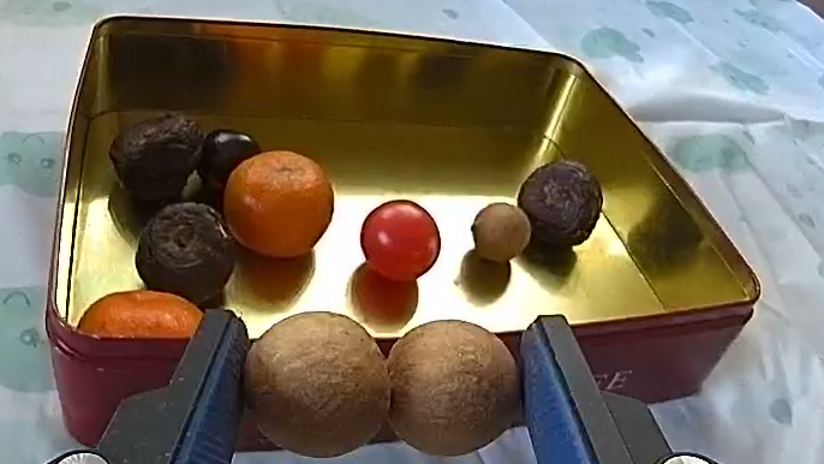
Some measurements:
By true physical size, the smaller of the small orange at pixel <274, 194> and the red tomato at pixel <394, 237> is the red tomato.
The horizontal direction the tin tray at pixel <441, 123> must move in the image to reach the small orange at pixel <274, 194> is left.
Given the location of the small orange at pixel <274, 194>, the move that brings the red tomato at pixel <394, 237> there in camera terms is 0.04 metres to the left, 0.02 metres up and 0.00 metres back.
